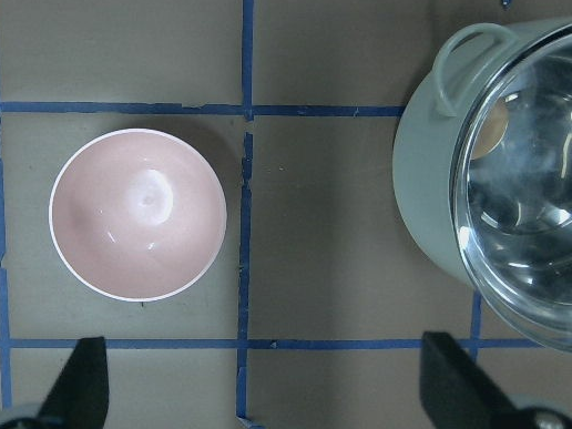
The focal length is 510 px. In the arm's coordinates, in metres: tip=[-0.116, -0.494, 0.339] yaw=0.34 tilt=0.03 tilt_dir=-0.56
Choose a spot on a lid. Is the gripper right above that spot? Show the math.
Lid: at (511, 176)
Going straight down, the gripper lands at: (226, 178)
Gap right in the picture ~ 0.259 m
Gap up in the picture ~ 0.003 m
Picture right, in the arm's axes = (cos(yaw), sin(yaw)) = (cos(0.34), sin(0.34)) = (0.943, 0.333)
Picture up, in the arm's axes = (-sin(yaw), cos(yaw)) = (-0.333, 0.943)
Move = gap right * picture right + gap up * picture up = 0.259 * (0.943, 0.333) + 0.003 * (-0.333, 0.943) = (0.243, 0.089) m
Target = tip + move = (-0.116, -0.494) + (0.243, 0.089) = (0.127, -0.405) m
Length of the move = sqrt(0.243**2 + 0.089**2) = 0.259 m
Lined up (within 0.02 m)? 0.259 >= 0.02, so no
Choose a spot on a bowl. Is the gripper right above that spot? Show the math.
Bowl: at (140, 207)
Going straight down, the gripper lands at: (226, 178)
Gap right in the picture ~ -0.084 m
Gap up in the picture ~ -0.027 m
Picture right, in the arm's axes = (cos(yaw), sin(yaw)) = (cos(0.34), sin(0.34)) = (0.943, 0.333)
Picture up, in the arm's axes = (-sin(yaw), cos(yaw)) = (-0.333, 0.943)
Move = gap right * picture right + gap up * picture up = -0.084 * (0.943, 0.333) + (-0.027) * (-0.333, 0.943) = (-0.070, -0.053) m
Target = tip + move = (-0.116, -0.494) + (-0.070, -0.053) = (-0.186, -0.547) m
Length of the move = sqrt((-0.070)**2 + (-0.053)**2) = 0.088 m
Lined up (within 0.02 m)? 0.088 >= 0.02, so no
